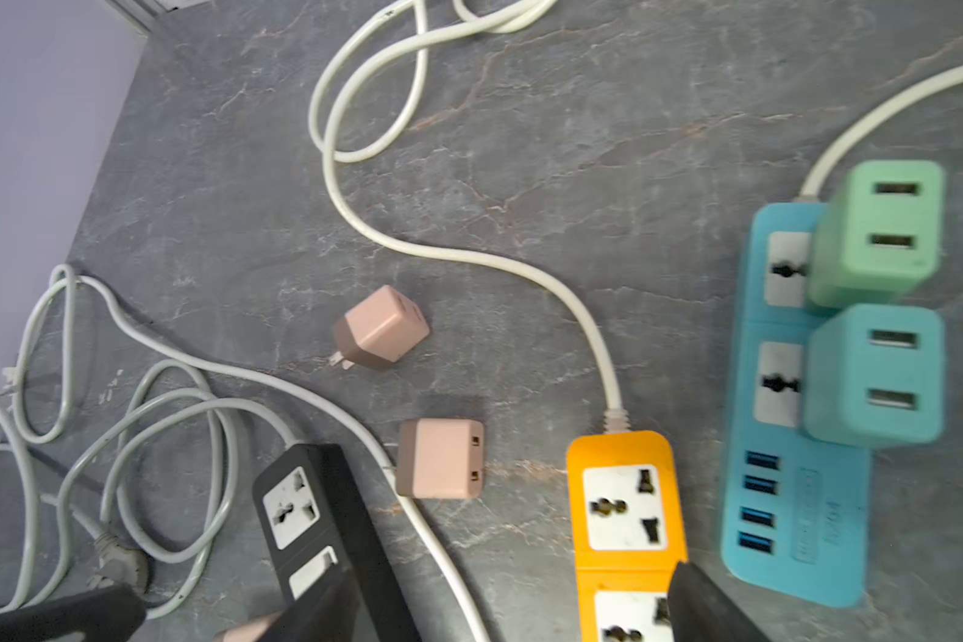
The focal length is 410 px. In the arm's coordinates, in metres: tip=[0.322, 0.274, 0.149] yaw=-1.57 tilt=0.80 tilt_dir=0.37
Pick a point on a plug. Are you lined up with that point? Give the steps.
Plug: pixel (876, 235)
Spot straight below the gripper: (584, 529)
Offset right in the picture ≈ 0.111 m
Offset up in the picture ≈ 0.097 m
Picture right, in the arm's axes = (cos(yaw), sin(yaw)) = (cos(-1.57), sin(-1.57)) = (0.001, -1.000)
Picture up, in the arm's axes = (-sin(yaw), cos(yaw)) = (1.000, 0.001)
Move = offset right × picture right + offset up × picture up = 0.111 × (0.001, -1.000) + 0.097 × (1.000, 0.001) = (0.097, -0.111) m
New position = tip + move = (0.322, 0.274) + (0.097, -0.111) = (0.419, 0.163) m
Distance to move = √(0.097² + (-0.111)²) = 0.147 m
Lined up (within 0.02 m)? 0.147 ≥ 0.02, so no
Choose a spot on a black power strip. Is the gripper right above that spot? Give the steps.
Black power strip: pixel (311, 514)
Spot straight below the gripper: (584, 529)
Offset right in the picture ≈ -0.164 m
Offset up in the picture ≈ 0.002 m
Picture right, in the arm's axes = (cos(yaw), sin(yaw)) = (cos(-1.57), sin(-1.57)) = (0.001, -1.000)
Picture up, in the arm's axes = (-sin(yaw), cos(yaw)) = (1.000, 0.001)
Move = offset right × picture right + offset up × picture up = -0.164 × (0.001, -1.000) + 0.002 × (1.000, 0.001) = (0.002, 0.164) m
New position = tip + move = (0.322, 0.274) + (0.002, 0.164) = (0.324, 0.438) m
Distance to move = √(0.002² + 0.164²) = 0.164 m
Lined up (within 0.02 m)? 0.164 ≥ 0.02, so no
